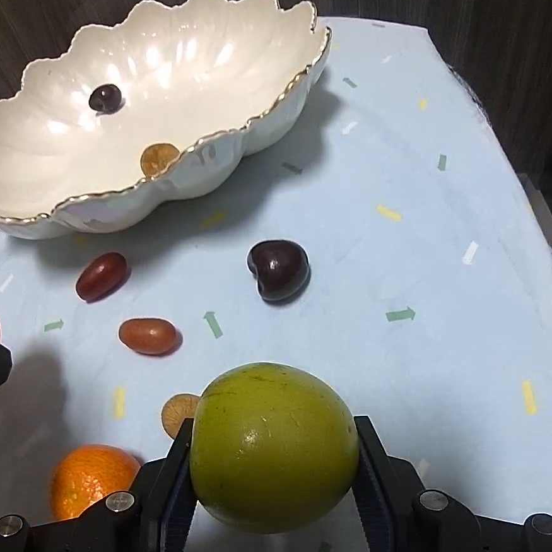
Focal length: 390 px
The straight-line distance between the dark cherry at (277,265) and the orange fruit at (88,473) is 12.2 cm.
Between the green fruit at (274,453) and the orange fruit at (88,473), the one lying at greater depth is the orange fruit.
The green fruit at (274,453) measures 4.2 cm across.
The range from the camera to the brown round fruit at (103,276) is 20.2 cm.
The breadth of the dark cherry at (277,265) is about 2.6 cm.
